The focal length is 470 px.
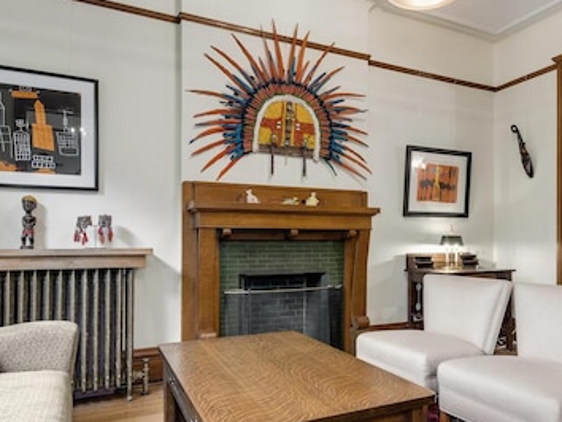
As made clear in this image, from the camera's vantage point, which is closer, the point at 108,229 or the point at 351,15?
the point at 108,229

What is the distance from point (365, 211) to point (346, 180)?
42cm

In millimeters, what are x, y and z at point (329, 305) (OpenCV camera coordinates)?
(412, 786, 3789)

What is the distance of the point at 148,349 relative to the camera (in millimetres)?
3357

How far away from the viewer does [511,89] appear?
4.65 meters

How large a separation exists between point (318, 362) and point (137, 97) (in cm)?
244

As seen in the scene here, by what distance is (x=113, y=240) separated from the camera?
11.0 feet

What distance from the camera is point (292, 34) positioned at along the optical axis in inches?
153

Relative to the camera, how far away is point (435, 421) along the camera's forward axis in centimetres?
245

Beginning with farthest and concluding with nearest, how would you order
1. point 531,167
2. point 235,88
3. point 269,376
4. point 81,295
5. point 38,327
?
point 531,167, point 235,88, point 81,295, point 38,327, point 269,376

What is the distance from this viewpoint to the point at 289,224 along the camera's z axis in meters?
3.49

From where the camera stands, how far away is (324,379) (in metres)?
1.66

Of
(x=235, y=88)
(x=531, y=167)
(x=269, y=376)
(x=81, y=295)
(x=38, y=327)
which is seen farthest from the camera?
(x=531, y=167)

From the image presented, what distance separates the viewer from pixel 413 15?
441cm

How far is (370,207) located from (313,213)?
763 mm

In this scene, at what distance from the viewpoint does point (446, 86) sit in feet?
15.1

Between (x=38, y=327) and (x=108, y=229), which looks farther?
(x=108, y=229)

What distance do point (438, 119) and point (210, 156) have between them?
7.71 feet

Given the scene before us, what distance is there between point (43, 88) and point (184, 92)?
869 millimetres

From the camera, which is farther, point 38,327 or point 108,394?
point 108,394

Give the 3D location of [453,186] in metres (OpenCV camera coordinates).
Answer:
(1.73, -0.24, 4.54)

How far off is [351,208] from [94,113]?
1919mm

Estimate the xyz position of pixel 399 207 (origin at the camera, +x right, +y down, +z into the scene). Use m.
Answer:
(1.12, -0.03, 4.30)
